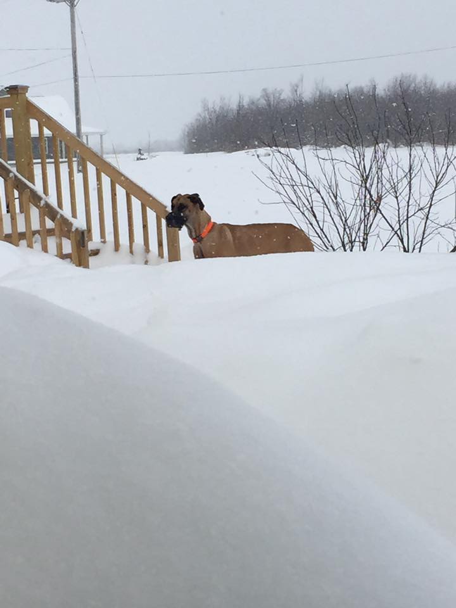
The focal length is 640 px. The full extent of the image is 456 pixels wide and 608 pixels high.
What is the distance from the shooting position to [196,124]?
42000 millimetres

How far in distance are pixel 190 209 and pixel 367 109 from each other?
919cm

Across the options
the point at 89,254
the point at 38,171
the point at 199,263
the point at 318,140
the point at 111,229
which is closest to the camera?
the point at 199,263

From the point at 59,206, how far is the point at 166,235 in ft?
3.82

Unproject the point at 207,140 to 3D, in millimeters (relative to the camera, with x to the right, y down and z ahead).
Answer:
(-1219, -9698, 37938)

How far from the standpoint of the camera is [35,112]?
6.50 metres

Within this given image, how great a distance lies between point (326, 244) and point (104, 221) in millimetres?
2375

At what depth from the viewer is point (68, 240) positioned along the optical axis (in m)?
6.40

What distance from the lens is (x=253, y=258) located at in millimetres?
3670

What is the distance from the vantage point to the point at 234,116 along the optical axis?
1419 inches

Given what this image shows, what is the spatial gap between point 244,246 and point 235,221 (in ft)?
27.7

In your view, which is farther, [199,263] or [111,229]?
[111,229]

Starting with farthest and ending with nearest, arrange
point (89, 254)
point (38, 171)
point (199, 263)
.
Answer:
point (38, 171) > point (89, 254) > point (199, 263)

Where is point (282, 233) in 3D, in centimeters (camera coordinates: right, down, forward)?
(48, -62, 566)

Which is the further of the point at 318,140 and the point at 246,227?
the point at 318,140

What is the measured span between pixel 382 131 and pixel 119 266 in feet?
12.0

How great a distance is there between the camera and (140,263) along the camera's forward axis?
6.61m

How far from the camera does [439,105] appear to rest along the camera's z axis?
62.2 feet

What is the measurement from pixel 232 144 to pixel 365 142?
81.8 feet

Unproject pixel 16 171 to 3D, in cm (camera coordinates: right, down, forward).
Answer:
(-203, -127, 615)

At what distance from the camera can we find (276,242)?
5668 mm

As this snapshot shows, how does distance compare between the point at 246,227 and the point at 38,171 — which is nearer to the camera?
the point at 246,227

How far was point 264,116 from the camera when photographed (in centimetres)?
3127
